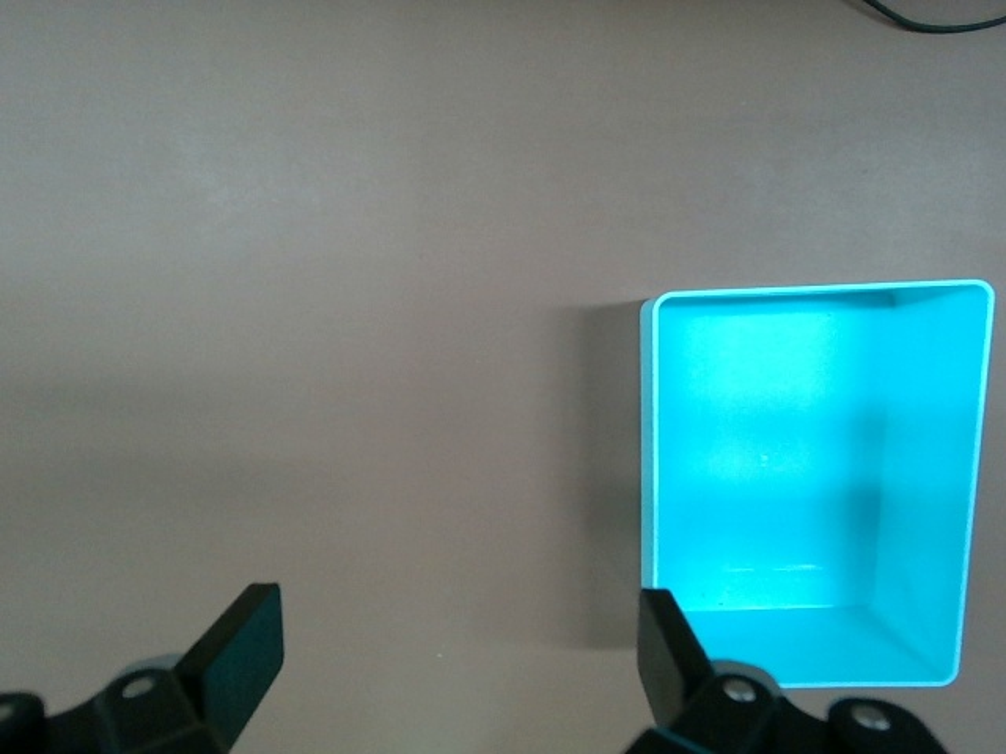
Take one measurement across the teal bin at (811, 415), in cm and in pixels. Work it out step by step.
Actual span ≈ 32.6 cm
Edge pixels: (817, 286), (817, 685)
Span in pixels = 685 - 286 = 399 px
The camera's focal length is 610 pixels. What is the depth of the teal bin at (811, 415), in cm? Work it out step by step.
Depth = focal length × actual span / span in pixels = 610 × 32.6 / 399 = 49.8 cm
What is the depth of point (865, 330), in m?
0.533
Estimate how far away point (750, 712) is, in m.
0.099
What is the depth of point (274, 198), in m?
0.531
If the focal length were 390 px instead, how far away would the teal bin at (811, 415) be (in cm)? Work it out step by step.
Depth = focal length × actual span / span in pixels = 390 × 32.6 / 399 = 31.9 cm
